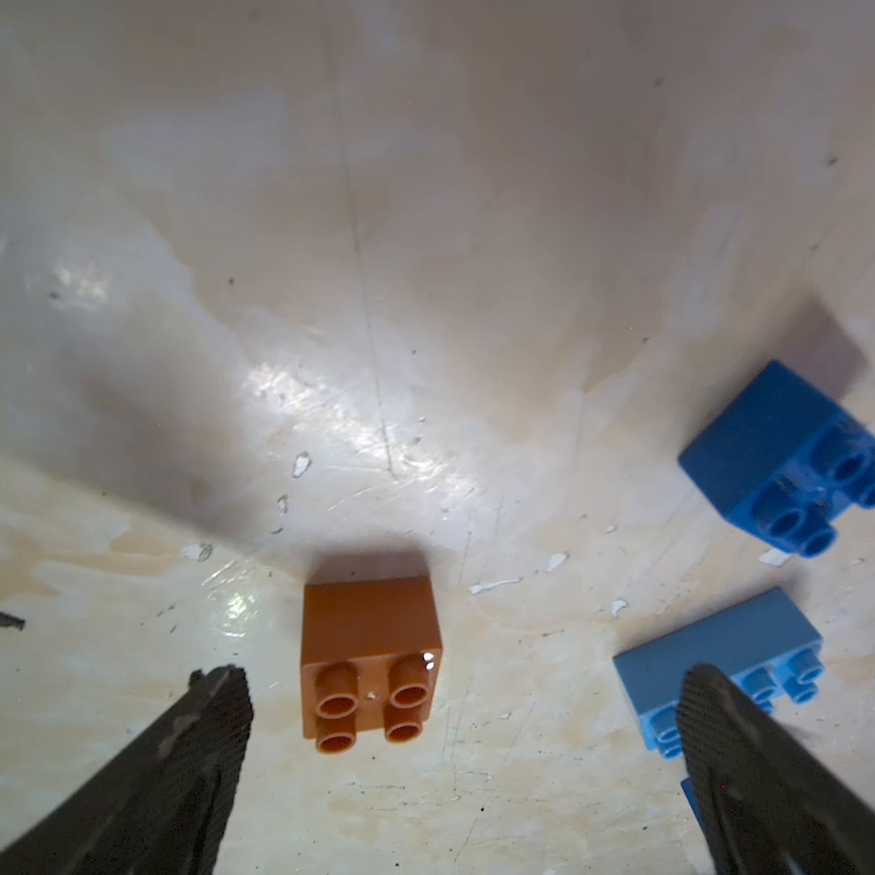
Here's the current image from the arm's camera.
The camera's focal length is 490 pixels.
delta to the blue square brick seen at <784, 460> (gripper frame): Right: 6.8 centimeters, up: 3.5 centimeters, forward: 2.5 centimeters.
